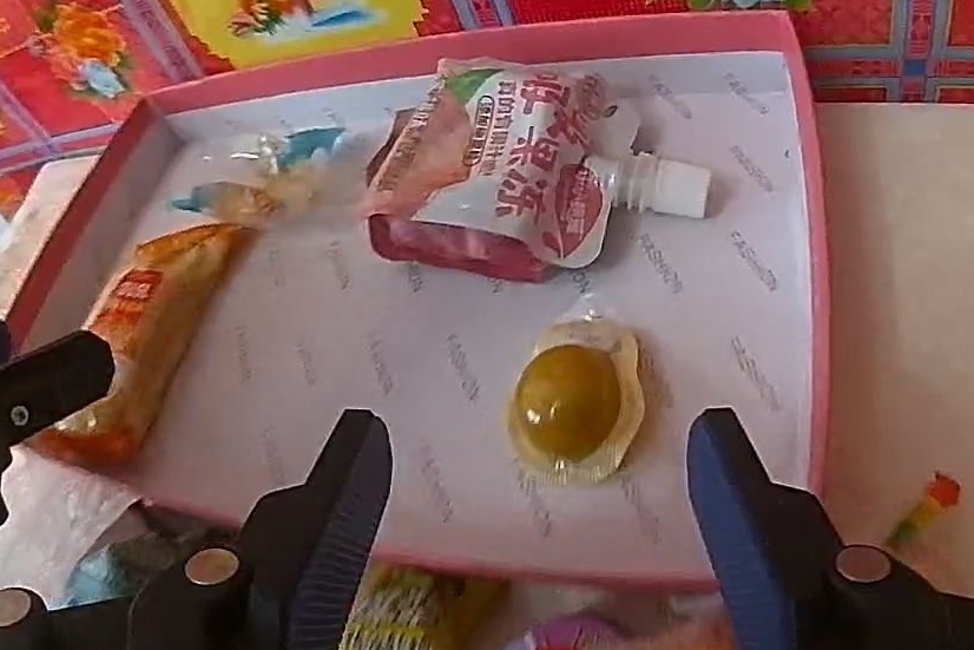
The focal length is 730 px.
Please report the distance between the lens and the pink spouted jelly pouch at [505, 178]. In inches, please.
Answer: 7.9 in
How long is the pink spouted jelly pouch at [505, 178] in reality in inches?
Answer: 3.9 in
